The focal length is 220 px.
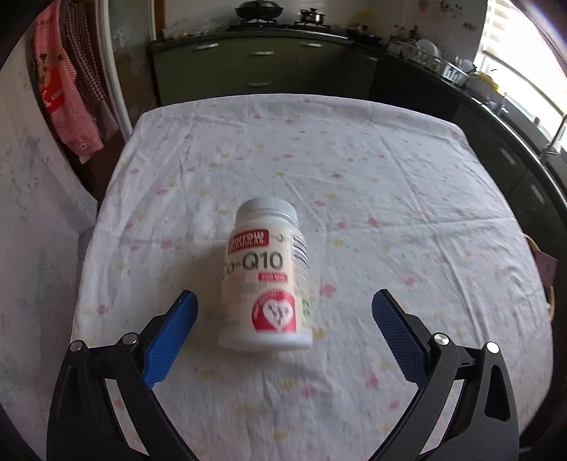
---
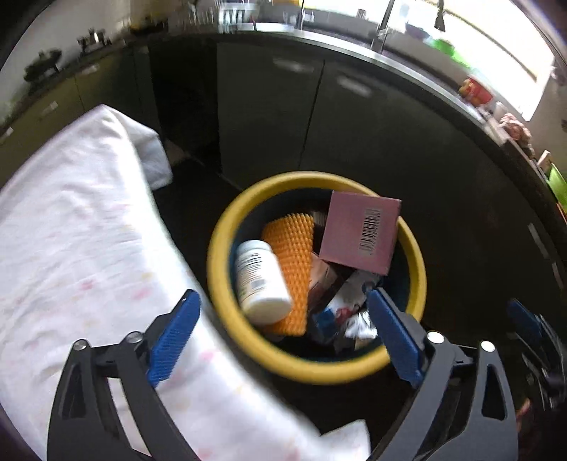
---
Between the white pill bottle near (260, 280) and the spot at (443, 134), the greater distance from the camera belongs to the spot at (443, 134).
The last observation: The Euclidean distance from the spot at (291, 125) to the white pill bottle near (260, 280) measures 54.0 cm.
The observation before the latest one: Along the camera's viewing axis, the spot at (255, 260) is 10.0 cm out.
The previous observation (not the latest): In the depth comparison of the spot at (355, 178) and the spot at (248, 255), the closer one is the spot at (248, 255).
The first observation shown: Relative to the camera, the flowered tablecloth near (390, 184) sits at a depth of 20.7 cm.
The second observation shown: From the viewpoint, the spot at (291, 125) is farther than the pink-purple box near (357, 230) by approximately 37.0 cm.
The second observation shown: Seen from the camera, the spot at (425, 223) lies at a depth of 50.9 cm.
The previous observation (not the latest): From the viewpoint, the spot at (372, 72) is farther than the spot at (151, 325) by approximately 89.3 cm.
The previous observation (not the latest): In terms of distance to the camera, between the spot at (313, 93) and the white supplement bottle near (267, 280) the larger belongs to the spot at (313, 93).
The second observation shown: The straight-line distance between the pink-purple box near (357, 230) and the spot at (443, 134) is 35.7 cm.
